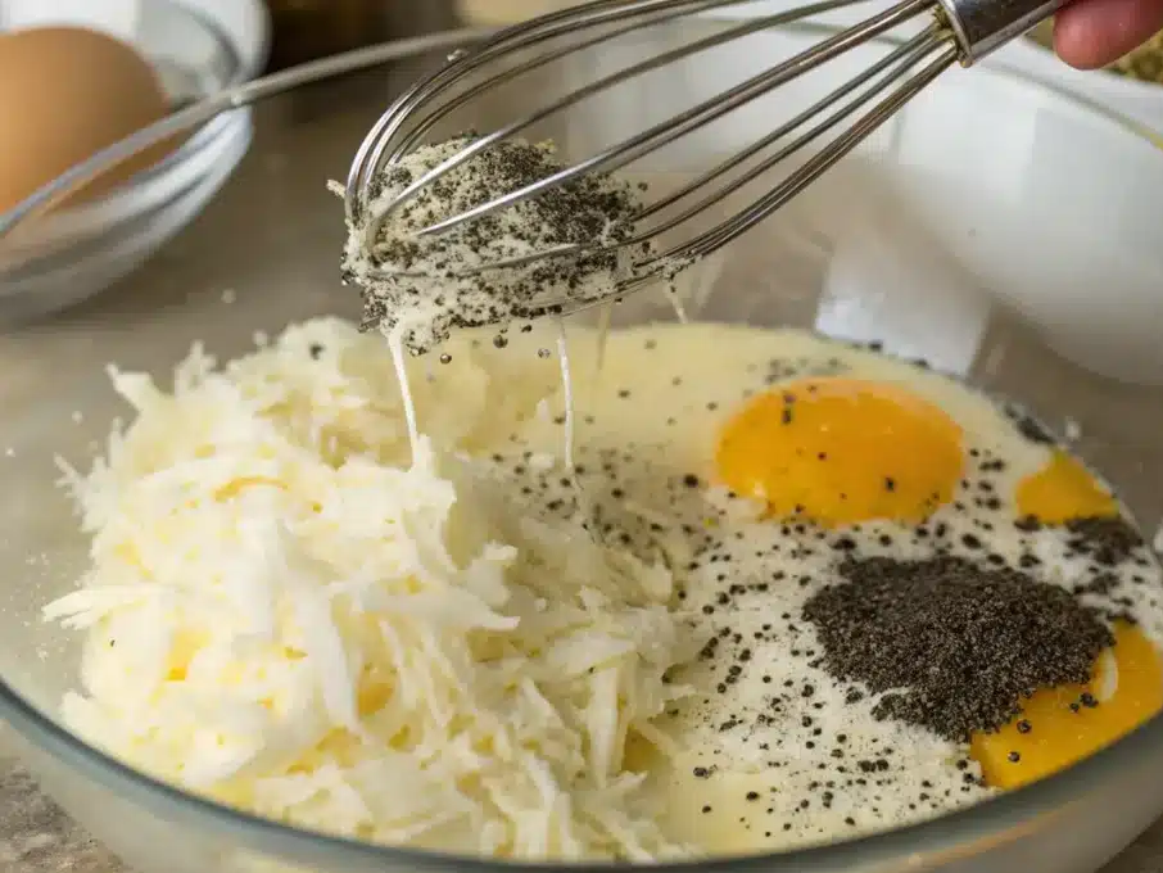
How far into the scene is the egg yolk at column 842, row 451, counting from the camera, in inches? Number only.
14

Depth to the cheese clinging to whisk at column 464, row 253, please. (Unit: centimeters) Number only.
29

